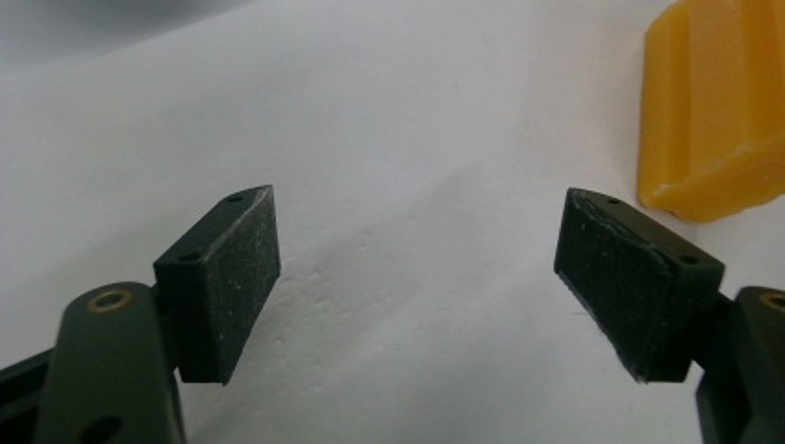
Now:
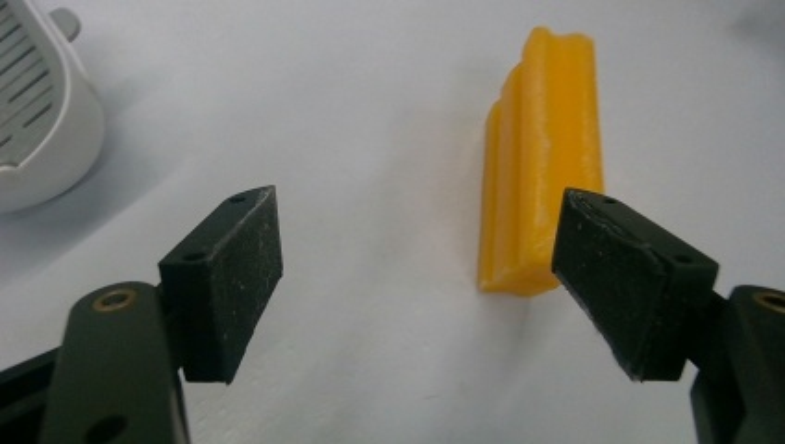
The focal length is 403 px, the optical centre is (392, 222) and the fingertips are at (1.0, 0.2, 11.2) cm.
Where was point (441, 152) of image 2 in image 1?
[595, 52]
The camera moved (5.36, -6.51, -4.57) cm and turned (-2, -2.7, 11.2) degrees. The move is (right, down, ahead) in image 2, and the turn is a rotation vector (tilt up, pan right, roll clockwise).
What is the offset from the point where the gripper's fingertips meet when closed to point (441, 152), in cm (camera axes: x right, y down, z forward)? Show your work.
In image 1: (595, 52)
Lens distortion: small
Corrected for the turn = (595, 52) rotated by (2, 2.7, -11.2) degrees = (583, -9)
Shift in y = -9 - 152 = -161 px
Pixels from centre = -9 - 222 = -231 px
Depth = (focal length × move down - pixels from centre × move ahead) / shift = (403 × (-6.51) - (-231) × (-4.57)) / (-161) = (-2623.53 - 1055.67) / (-161) = -3679.2 / (-161) = 22.9 cm
Right of the camera = (x - centre x) × depth / focal length = (441 - 392) × 22.9 / 403 = 2.8 cm
Down from the camera = (y - centre y) × depth / focal length = (152 - 222) × 22.9 / 403 = -4.0 cm
From the fingertips = (right, down, depth) - fingertips = (2.8, -4.0, 22.9) - (1.0, 0.2, 11.2) = (1.8, -4.2, 11.7) cm
If I closed now, would that point be between the fingertips? no
